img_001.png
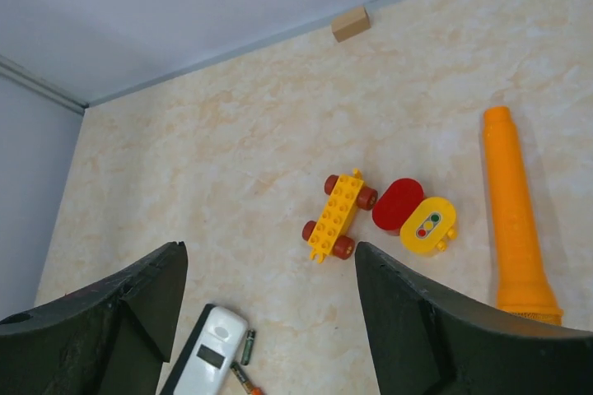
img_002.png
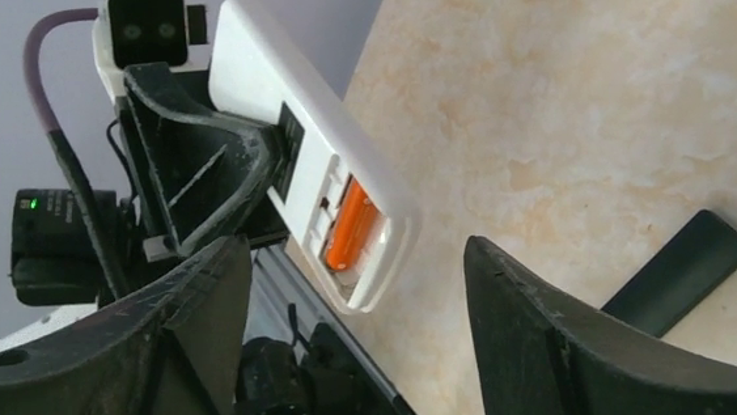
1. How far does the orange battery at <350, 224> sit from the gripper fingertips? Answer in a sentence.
It's 0.037 metres.
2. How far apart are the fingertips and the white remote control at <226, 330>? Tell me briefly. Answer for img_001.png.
My estimate: 0.350 metres.
